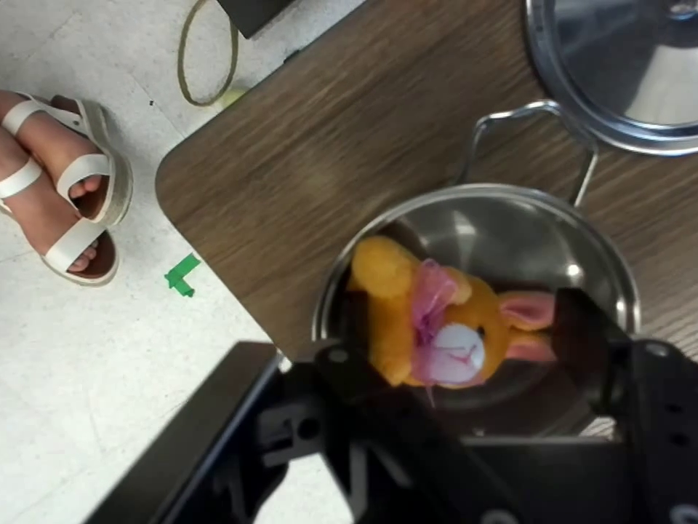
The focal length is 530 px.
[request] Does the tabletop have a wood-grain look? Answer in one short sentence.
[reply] Yes, the tabletop has a brown wood-grain look.
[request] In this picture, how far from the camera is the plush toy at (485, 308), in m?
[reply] approximately 0.150 meters
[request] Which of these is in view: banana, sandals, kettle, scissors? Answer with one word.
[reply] Sandals
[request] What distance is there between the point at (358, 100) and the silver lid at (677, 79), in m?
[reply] approximately 0.093 meters
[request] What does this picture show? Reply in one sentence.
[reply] A black gripper is over a metal pot holding an orange plush toy on a wooden-topped table, with a lid nearby and a person's sandaled feet on the floor.
